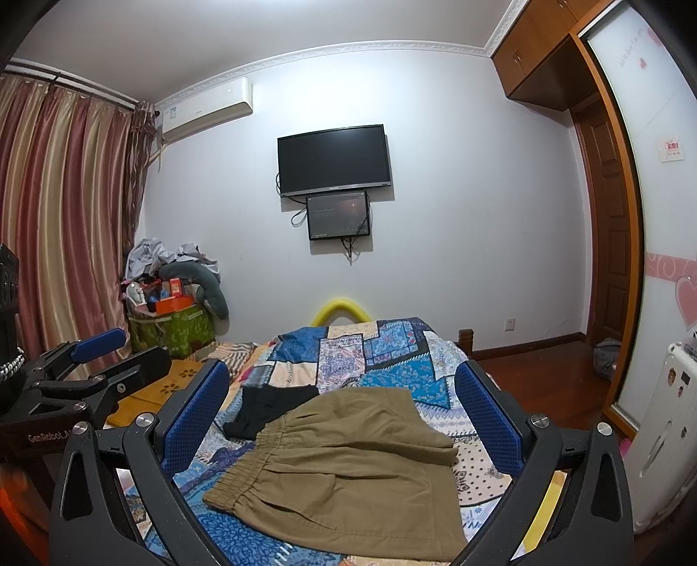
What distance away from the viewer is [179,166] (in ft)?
5.91

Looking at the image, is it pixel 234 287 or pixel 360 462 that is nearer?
pixel 360 462

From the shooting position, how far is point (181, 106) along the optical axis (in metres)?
1.58

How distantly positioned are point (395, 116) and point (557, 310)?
1.97 meters

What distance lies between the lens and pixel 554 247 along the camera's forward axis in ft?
5.22

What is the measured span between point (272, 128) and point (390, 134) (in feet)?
2.78

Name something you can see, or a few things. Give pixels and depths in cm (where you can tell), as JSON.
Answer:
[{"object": "wooden lap desk", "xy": [174, 383]}, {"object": "pants", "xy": [349, 470], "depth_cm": 34.5}]

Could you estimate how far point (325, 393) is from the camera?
1.981 ft

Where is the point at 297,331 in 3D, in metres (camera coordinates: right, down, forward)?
(-0.181, 0.180, 1.109)

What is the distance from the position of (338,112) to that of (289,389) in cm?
175.3

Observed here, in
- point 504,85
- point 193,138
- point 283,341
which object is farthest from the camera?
point 193,138

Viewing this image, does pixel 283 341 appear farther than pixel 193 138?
No

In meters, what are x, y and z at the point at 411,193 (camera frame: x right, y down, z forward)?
(0.462, -0.627, 1.653)

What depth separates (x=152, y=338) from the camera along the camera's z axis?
1.53 m

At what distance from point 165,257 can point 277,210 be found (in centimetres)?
91.1

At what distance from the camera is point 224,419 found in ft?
2.03

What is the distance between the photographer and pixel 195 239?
1875 mm

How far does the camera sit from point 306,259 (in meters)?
1.81
